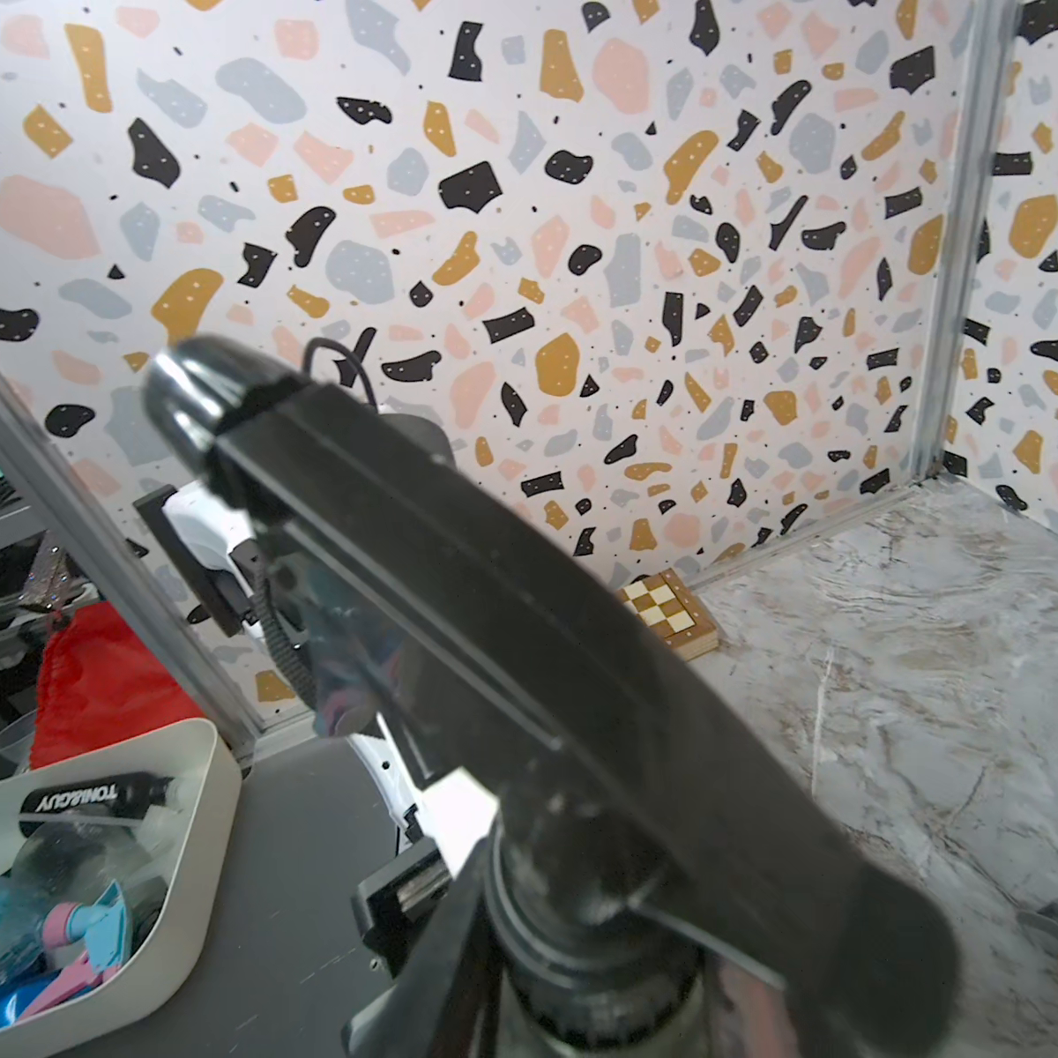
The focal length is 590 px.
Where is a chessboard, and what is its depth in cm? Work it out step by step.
Location: (658, 597)
Opposite edges: (642, 579), (703, 652)
Apparent size = √((703 - 642)² + (652 - 579)²) = 95 px
Actual size ≈ 12.3 cm
Distance = focal length × actual size / apparent size = 590 × 12.3 / 95 = 76.4 cm
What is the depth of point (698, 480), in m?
0.81
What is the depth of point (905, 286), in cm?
77.6
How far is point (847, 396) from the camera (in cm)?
83.4
